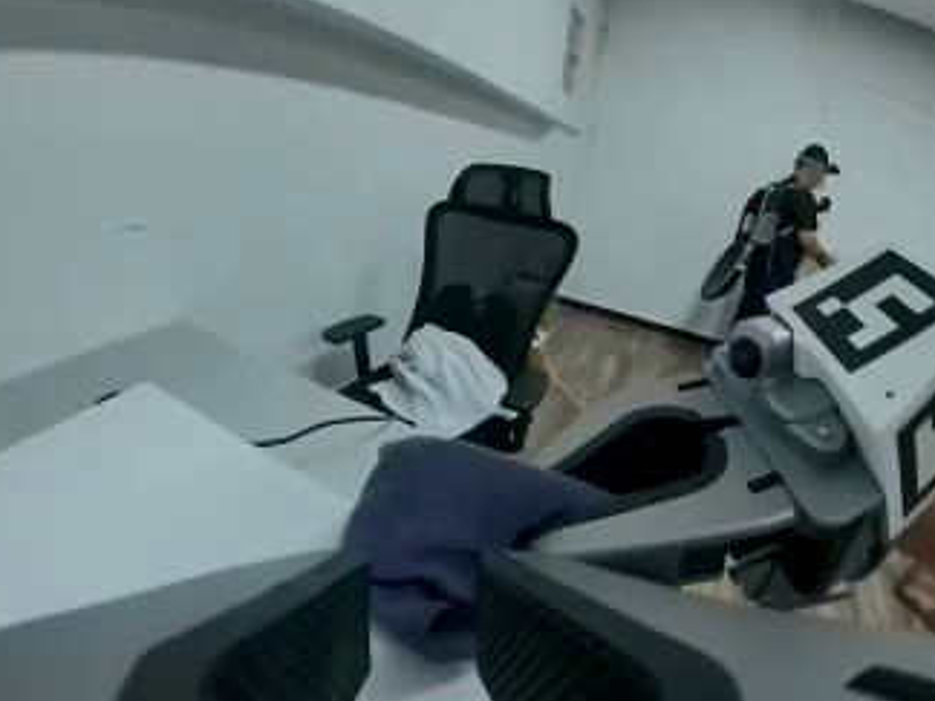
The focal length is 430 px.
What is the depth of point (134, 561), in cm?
15.3
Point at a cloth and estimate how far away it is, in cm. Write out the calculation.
Location: (445, 388)
Endpoints: (401, 346), (478, 423)
Apparent size = √((478 − 401)² + (423 − 346)²) = 109 px
True size ≈ 34.7 cm
Depth = focal length × true size / apparent size = 430 × 34.7 / 109 = 136.9 cm
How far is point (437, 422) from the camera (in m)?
1.250
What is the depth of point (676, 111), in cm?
277.1
